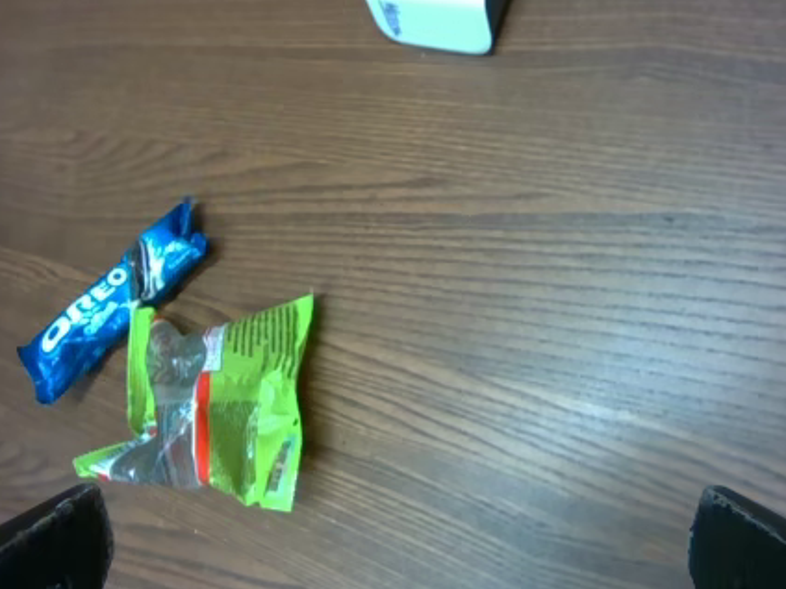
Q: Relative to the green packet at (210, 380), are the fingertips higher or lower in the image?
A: lower
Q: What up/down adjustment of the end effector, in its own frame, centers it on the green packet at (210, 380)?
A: 133mm down
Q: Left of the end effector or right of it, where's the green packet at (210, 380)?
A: left
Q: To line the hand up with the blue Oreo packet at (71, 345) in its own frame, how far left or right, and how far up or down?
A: 251mm left, 152mm down
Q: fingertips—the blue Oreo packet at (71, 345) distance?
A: 440mm
